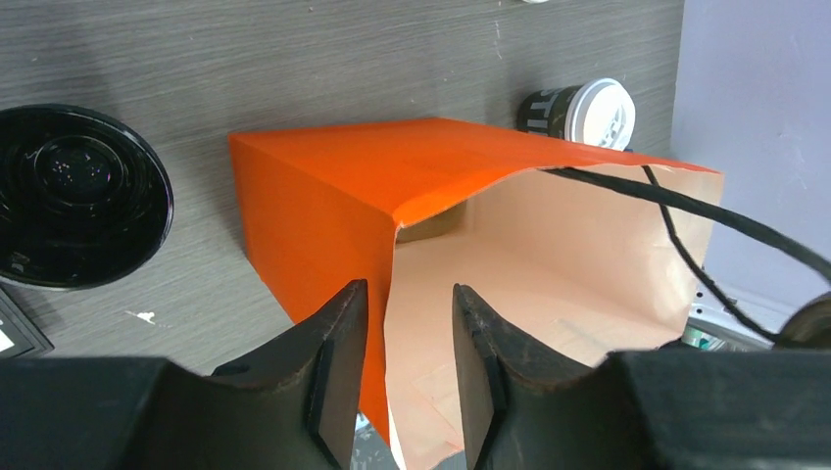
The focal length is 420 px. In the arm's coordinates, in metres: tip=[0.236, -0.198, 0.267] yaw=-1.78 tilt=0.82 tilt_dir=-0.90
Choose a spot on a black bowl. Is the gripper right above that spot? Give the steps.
Black bowl: at (84, 183)
Where the gripper would land: (306, 228)
Offset right in the image ≈ -0.102 m
Offset up in the image ≈ 0.017 m
Image right, in the arm's axes = (cos(yaw), sin(yaw)) = (cos(-1.78), sin(-1.78)) = (-0.208, -0.978)
Image up, in the arm's axes = (-sin(yaw), cos(yaw)) = (0.978, -0.208)
Move = offset right · image right + offset up · image up = -0.102 · (-0.208, -0.978) + 0.017 · (0.978, -0.208) = (0.038, 0.096) m
New position = tip + move = (0.236, -0.198) + (0.038, 0.096) = (0.274, -0.102) m
Distance to move = √(0.038² + 0.096²) = 0.103 m
Lined up (within 0.02 m)? 0.103 ≥ 0.02, so no
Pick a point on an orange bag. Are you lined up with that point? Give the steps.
Orange bag: at (318, 239)
Where the gripper would land: (306, 228)
Offset right in the image ≈ -0.004 m
Offset up in the image ≈ 0.001 m
Image right, in the arm's axes = (cos(yaw), sin(yaw)) = (cos(-1.78), sin(-1.78)) = (-0.208, -0.978)
Image up, in the arm's axes = (-sin(yaw), cos(yaw)) = (0.978, -0.208)
Move = offset right · image right + offset up · image up = -0.004 · (-0.208, -0.978) + 0.001 · (0.978, -0.208) = (0.002, 0.004) m
New position = tip + move = (0.236, -0.198) + (0.002, 0.004) = (0.238, -0.194) m
Distance to move = √(0.002² + 0.004²) = 0.004 m
Lined up (within 0.02 m)? 0.004 < 0.02, so yes
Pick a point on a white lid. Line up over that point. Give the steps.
White lid: at (601, 108)
Where the gripper would land: (306, 228)
Offset right in the image ≈ 0.325 m
Offset up in the image ≈ 0.066 m
Image right, in the arm's axes = (cos(yaw), sin(yaw)) = (cos(-1.78), sin(-1.78)) = (-0.208, -0.978)
Image up, in the arm's axes = (-sin(yaw), cos(yaw)) = (0.978, -0.208)
Move = offset right · image right + offset up · image up = 0.325 · (-0.208, -0.978) + 0.066 · (0.978, -0.208) = (-0.003, -0.332) m
New position = tip + move = (0.236, -0.198) + (-0.003, -0.332) = (0.233, -0.530) m
Distance to move = √((-0.003)² + (-0.332)²) = 0.332 m
Already lined up (within 0.02 m)? 0.332 ≥ 0.02, so no
